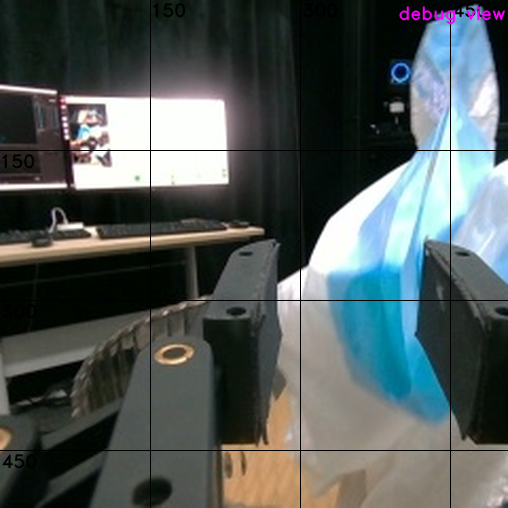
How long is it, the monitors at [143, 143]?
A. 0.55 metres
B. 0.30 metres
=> A
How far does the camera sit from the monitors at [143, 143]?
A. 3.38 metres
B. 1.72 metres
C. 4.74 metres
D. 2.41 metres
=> B
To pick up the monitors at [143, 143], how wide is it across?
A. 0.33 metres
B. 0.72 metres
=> A
